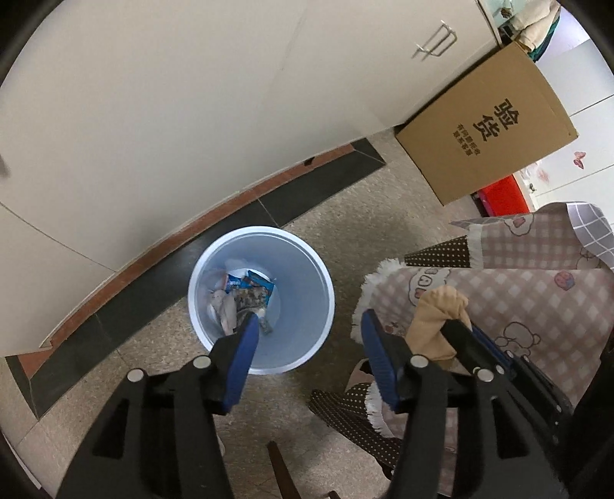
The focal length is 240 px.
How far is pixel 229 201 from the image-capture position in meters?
0.628

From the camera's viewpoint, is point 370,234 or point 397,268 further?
point 370,234

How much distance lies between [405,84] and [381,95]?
0.324 ft

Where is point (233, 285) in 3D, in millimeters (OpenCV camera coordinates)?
(-184, 70, 556)

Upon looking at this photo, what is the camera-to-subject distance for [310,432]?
588mm

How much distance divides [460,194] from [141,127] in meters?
1.196

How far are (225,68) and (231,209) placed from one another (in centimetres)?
46.4

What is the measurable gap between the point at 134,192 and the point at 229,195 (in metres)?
0.301

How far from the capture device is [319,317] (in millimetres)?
420

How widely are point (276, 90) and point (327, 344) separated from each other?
646 millimetres

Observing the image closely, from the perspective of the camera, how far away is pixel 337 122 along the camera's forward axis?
1.817ft

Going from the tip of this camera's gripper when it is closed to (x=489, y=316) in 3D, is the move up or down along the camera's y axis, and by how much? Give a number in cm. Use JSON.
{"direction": "down", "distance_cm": 3.4}

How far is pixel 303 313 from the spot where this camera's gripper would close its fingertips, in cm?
35.6

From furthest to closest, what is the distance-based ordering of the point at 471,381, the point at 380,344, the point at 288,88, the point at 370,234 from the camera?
the point at 370,234, the point at 288,88, the point at 380,344, the point at 471,381

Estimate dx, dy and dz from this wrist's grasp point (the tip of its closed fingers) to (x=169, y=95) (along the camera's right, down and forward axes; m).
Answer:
(-0.148, -0.206, 0.043)

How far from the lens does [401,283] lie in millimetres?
331

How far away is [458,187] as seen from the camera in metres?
0.927

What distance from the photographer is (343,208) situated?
79.4 cm

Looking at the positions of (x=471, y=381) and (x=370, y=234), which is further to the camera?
(x=370, y=234)

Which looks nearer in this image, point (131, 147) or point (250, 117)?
point (131, 147)

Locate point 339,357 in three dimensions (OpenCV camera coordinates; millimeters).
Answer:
(94, 307, 677)

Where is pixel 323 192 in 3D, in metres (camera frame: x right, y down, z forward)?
(0.050, -0.220, 0.778)

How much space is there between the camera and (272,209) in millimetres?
693

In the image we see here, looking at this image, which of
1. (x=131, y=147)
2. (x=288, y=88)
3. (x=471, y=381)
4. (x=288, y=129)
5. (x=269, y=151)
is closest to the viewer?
(x=471, y=381)

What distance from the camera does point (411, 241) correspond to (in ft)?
2.936

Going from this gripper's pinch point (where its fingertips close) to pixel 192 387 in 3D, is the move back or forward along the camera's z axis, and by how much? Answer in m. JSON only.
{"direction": "back", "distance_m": 0.067}

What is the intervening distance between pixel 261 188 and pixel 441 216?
86.8 centimetres
